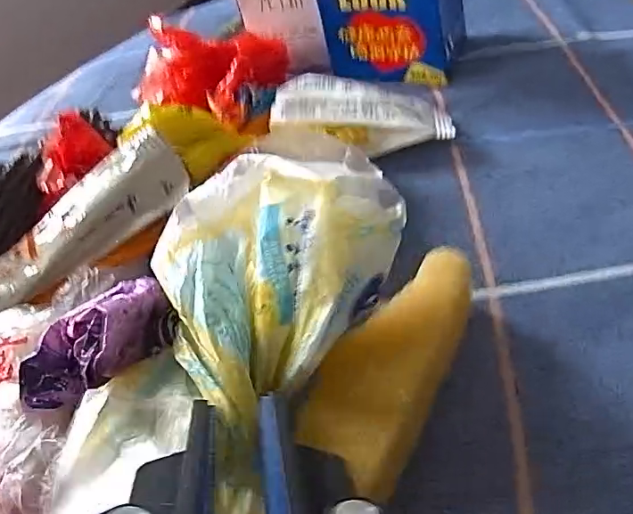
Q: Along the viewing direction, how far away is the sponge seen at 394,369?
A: The depth is 5.6in.
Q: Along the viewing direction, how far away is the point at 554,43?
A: The depth is 12.1in.
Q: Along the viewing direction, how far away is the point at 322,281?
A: The depth is 5.1in.
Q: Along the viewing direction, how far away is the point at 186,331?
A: The depth is 5.3in.
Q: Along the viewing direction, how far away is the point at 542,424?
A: The depth is 6.0in.
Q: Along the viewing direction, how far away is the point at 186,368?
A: The depth is 5.0in.
